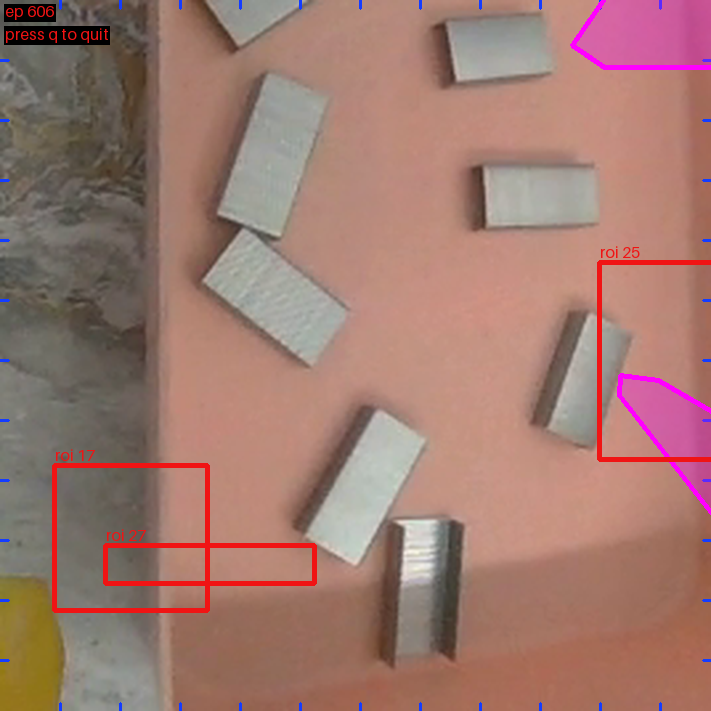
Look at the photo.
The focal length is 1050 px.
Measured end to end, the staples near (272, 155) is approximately three centimetres.
